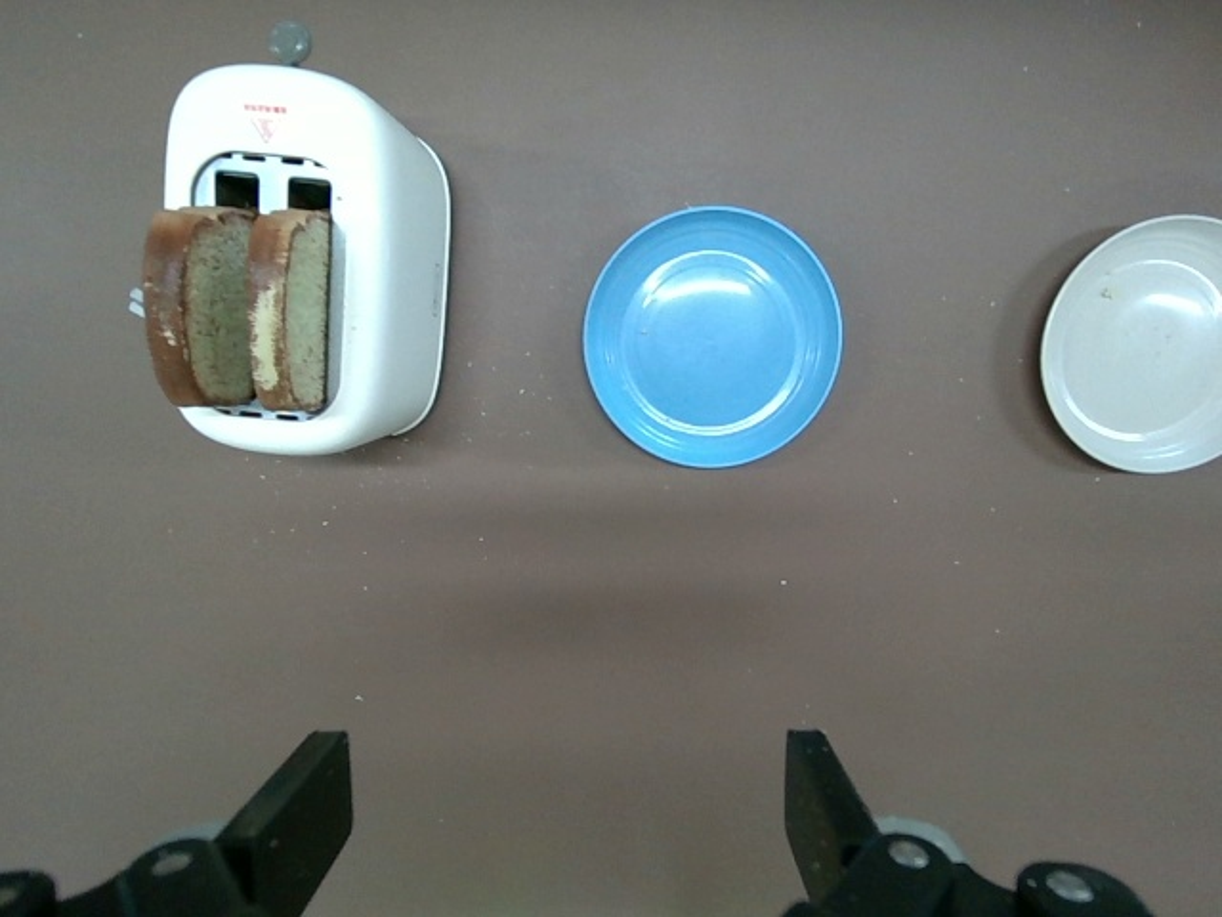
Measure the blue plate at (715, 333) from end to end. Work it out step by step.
Real size ≈ 19.7 cm
Edge pixels: (713, 207), (713, 467)
Size in pixels = 467 − 207 = 260 px
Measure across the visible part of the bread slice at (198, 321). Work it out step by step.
Real size ≈ 9.8 cm
Edge pixels: (198, 209), (198, 404)
Size in pixels = 404 − 209 = 195 px
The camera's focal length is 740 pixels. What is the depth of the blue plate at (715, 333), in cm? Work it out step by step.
Distance = focal length × real size ÷ size in pixels = 740 × 19.7 ÷ 260 = 56.1 cm
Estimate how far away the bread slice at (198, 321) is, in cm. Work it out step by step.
Distance = focal length × real size ÷ size in pixels = 740 × 9.8 ÷ 195 = 37.2 cm
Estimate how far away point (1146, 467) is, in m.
0.585
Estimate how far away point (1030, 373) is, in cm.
59.4
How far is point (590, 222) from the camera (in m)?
0.574
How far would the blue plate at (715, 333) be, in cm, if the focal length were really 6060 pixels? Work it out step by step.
Distance = focal length × real size ÷ size in pixels = 6060 × 19.7 ÷ 260 = 459.2 cm
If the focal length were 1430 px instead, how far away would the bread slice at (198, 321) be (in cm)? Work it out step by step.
Distance = focal length × real size ÷ size in pixels = 1430 × 9.8 ÷ 195 = 71.9 cm
